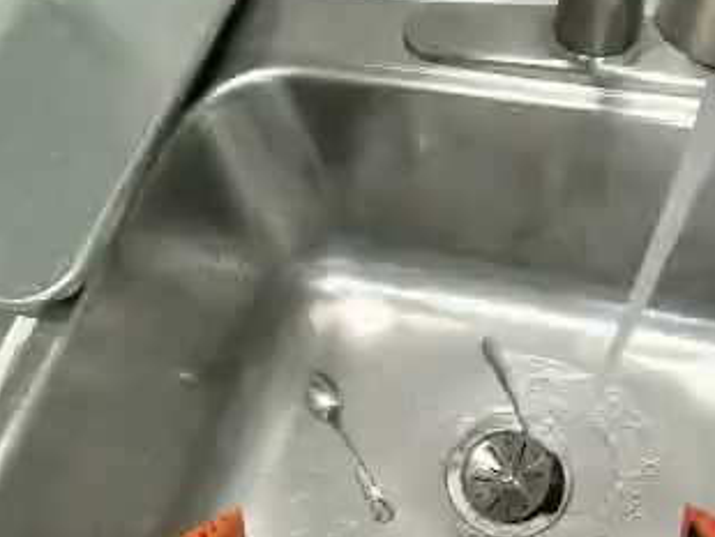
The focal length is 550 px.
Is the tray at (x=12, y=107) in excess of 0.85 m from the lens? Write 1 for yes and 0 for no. 0
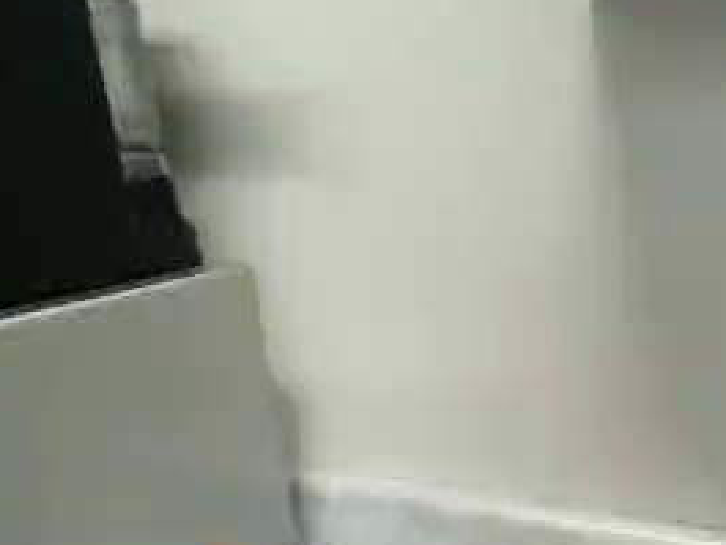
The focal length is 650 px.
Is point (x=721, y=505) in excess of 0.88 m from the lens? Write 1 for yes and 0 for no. 0
